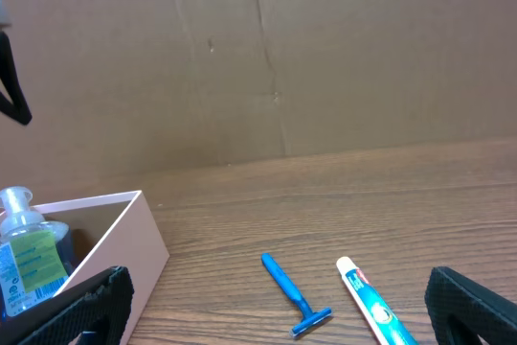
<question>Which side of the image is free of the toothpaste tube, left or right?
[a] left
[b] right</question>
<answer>a</answer>
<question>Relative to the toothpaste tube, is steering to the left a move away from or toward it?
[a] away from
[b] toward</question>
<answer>a</answer>
